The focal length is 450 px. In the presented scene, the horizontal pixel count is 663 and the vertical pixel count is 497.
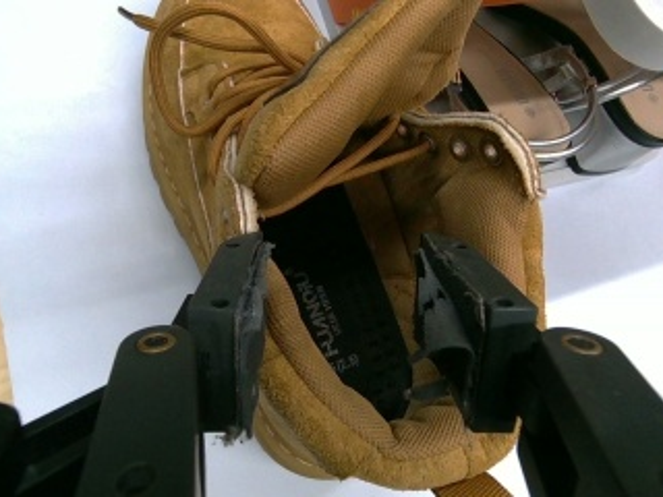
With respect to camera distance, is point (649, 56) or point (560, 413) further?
point (649, 56)

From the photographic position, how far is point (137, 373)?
62 mm

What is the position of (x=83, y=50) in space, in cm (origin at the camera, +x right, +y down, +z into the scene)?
(-14.9, -11.9, 26.0)

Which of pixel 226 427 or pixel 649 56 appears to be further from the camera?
pixel 649 56

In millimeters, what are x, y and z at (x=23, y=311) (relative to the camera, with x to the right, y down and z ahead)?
(-158, 33, 221)

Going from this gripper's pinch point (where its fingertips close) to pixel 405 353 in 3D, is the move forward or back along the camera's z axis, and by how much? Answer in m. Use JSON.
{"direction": "forward", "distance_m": 0.099}

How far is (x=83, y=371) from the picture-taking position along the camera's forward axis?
0.730ft

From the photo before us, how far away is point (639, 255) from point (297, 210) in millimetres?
276

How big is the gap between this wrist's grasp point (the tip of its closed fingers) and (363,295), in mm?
106

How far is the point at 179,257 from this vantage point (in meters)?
0.249

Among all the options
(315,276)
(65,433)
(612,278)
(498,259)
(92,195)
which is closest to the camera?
(65,433)

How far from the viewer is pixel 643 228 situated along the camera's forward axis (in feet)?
1.166

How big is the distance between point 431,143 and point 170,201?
137 mm

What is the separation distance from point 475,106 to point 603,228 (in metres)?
0.160

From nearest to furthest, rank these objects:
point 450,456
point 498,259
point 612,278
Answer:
point 450,456, point 498,259, point 612,278

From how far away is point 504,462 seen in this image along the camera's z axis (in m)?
0.278

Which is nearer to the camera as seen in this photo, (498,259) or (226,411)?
(226,411)

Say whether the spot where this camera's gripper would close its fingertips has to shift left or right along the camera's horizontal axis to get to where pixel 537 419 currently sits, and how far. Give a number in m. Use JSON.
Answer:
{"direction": "right", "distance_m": 0.030}

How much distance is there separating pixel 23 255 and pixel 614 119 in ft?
1.178

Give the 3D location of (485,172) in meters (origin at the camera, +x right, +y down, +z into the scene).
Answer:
(0.049, -0.024, 0.147)

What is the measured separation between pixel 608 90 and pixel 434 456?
10.00 inches

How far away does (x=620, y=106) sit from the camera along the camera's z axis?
0.290 m

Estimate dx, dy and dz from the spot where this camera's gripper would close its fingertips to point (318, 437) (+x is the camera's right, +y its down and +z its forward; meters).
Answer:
(-0.006, 0.040, -0.002)

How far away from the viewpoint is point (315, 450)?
4.47 inches

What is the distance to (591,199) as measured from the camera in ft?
1.138

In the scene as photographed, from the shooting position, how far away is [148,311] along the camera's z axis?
0.238 m

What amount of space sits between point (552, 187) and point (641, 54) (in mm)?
205
